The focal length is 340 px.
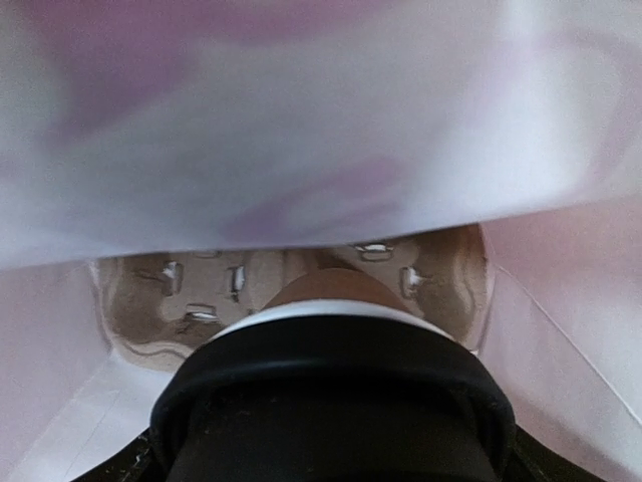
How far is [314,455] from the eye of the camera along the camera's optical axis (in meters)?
0.043

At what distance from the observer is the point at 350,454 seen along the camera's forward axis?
0.142 ft

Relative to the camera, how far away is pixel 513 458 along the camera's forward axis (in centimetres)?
6.1

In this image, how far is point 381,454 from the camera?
44mm

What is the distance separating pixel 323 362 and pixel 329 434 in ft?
0.040

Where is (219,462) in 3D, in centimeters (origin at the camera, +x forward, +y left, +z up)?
(4.5, 1.7, -3.6)

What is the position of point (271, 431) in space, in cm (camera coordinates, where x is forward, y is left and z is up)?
(4.7, 0.9, -3.0)

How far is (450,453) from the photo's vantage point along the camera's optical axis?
47 mm

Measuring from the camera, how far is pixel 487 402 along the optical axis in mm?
60

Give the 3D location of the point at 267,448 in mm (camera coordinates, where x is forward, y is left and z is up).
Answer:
(45, 9, -32)

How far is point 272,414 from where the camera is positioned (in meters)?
0.050

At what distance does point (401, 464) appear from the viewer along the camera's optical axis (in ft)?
0.141

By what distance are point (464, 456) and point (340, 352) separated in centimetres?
3.0

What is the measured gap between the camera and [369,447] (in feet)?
0.146
